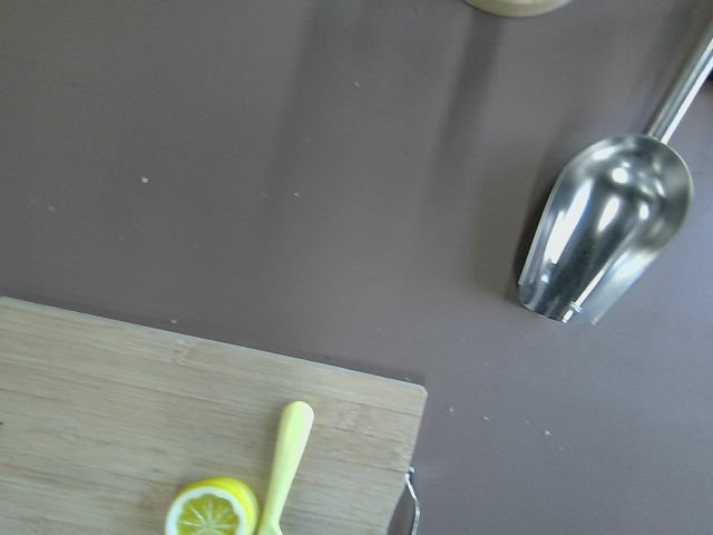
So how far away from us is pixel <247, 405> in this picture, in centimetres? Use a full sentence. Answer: Pixel <247, 405> lies at roughly 38 centimetres from the camera.
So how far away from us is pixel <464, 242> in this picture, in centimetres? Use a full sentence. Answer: Pixel <464, 242> lies at roughly 40 centimetres from the camera.
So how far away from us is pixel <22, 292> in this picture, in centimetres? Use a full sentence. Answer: Pixel <22, 292> lies at roughly 39 centimetres from the camera.
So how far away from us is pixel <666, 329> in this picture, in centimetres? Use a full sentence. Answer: Pixel <666, 329> lies at roughly 41 centimetres from the camera.
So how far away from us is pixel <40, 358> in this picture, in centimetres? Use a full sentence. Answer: Pixel <40, 358> lies at roughly 37 centimetres from the camera.
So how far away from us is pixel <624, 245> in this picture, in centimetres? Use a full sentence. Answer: Pixel <624, 245> lies at roughly 38 centimetres from the camera.
